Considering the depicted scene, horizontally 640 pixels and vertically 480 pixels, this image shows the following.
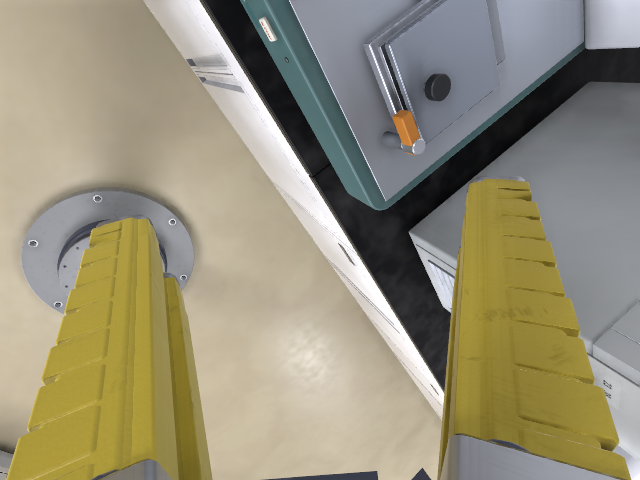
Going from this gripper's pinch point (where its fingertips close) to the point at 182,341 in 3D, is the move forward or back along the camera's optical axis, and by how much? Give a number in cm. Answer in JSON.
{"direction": "back", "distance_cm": 2.7}

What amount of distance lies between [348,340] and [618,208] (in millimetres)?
1737

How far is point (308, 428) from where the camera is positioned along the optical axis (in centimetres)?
225.0

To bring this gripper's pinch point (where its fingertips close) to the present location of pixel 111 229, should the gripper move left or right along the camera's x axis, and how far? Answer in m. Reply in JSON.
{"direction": "left", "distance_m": 0.072}

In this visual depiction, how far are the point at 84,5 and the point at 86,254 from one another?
1.25 m

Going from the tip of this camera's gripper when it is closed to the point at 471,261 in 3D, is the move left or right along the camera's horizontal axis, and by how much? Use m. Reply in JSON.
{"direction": "right", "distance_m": 0.044}

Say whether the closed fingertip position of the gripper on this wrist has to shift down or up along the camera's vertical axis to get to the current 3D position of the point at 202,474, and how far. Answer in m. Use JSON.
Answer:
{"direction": "down", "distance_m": 0.058}

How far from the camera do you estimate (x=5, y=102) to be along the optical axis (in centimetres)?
99.4

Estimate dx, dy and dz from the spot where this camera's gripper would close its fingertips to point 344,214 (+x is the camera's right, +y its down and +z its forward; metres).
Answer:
(0.044, -0.043, 0.430)

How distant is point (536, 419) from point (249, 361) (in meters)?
1.88

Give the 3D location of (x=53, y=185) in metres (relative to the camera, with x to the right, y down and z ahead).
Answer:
(-0.868, -0.177, 1.123)

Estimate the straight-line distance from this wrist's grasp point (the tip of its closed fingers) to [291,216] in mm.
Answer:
1414

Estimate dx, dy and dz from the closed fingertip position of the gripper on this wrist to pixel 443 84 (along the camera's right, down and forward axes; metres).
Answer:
(0.128, -0.157, 0.202)

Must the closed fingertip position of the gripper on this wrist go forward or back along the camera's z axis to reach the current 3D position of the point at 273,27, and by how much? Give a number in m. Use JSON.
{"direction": "forward", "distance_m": 0.187}

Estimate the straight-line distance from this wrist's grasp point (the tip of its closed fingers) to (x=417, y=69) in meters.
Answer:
0.29

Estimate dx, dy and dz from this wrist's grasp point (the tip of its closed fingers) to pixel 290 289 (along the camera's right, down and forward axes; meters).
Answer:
(-0.144, 0.247, 1.572)

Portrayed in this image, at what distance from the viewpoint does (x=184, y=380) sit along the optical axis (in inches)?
4.19

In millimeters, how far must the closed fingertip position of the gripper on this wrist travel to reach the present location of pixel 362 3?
312

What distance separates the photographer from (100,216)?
1178 mm

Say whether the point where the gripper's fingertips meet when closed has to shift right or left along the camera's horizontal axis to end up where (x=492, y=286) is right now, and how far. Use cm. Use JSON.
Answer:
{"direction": "right", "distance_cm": 4.4}
